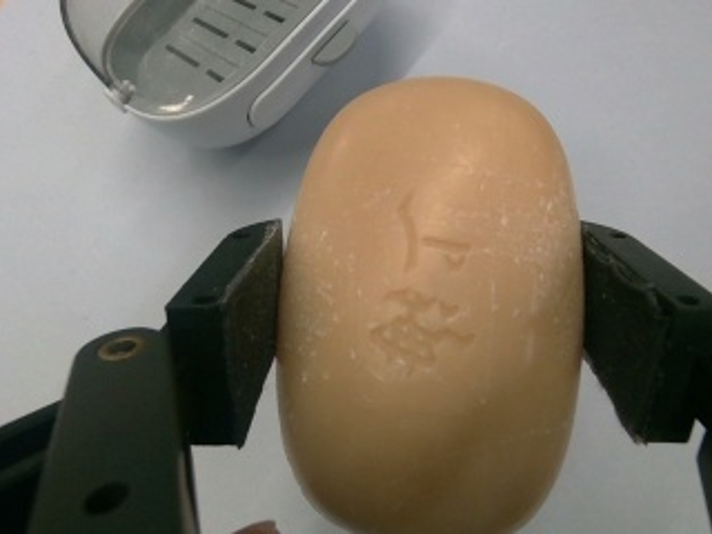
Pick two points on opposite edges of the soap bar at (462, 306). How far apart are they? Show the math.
True size ≈ 5.7 cm
Edges: (281, 299), (581, 311)
Size in pixels = √((581 − 281)² + (311 − 299)²) = 300 px
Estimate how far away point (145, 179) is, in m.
0.217
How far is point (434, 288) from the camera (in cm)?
8.0
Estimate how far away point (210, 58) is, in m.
0.183
